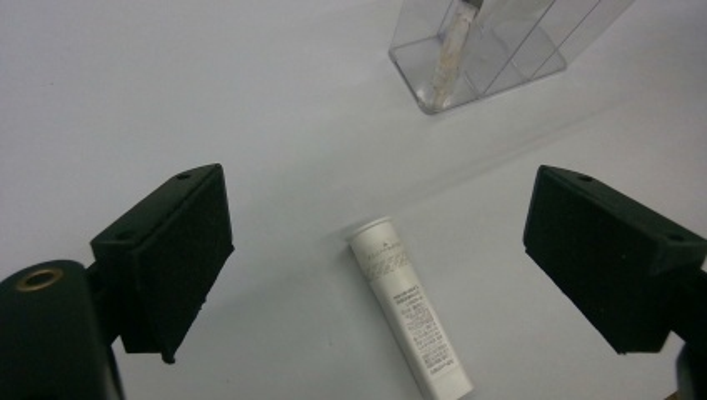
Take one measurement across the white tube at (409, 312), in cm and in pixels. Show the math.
Actual size ≈ 2.1 cm
Edge pixels: (389, 323), (429, 303)
Size in pixels = √((429 − 389)² + (323 − 303)²) = 45 px
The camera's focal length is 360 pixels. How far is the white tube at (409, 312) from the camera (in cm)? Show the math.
Distance from the camera = focal length × actual size ÷ size in pixels = 360 × 2.1 ÷ 45 = 16.8 cm
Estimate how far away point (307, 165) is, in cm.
21.3
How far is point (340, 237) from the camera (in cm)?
20.0
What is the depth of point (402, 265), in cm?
17.7
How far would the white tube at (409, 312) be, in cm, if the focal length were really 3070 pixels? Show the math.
Distance from the camera = focal length × actual size ÷ size in pixels = 3070 × 2.1 ÷ 45 = 143.3 cm
